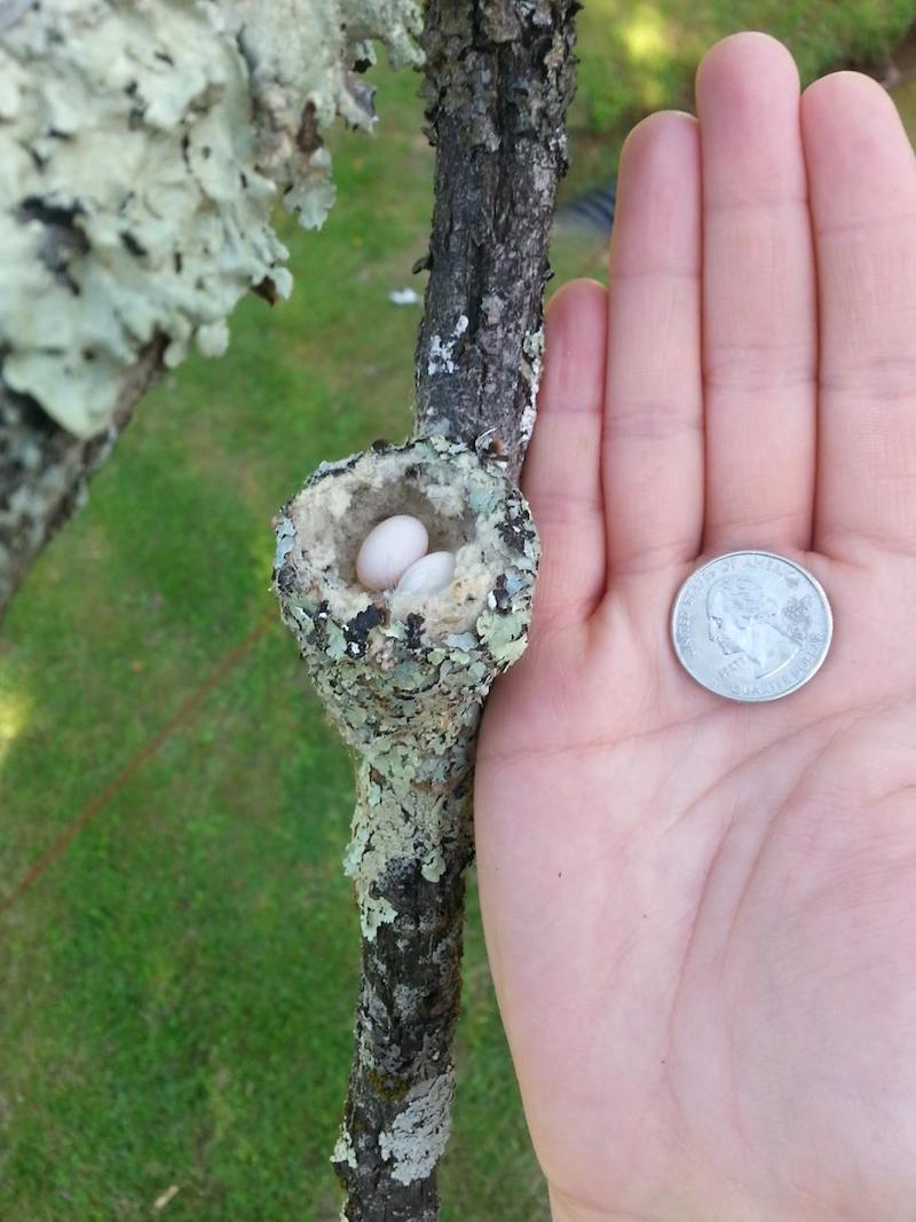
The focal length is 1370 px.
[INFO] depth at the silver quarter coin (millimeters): 212
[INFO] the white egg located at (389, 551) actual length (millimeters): 12
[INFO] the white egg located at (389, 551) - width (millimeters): 7
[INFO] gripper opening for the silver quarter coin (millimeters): 25
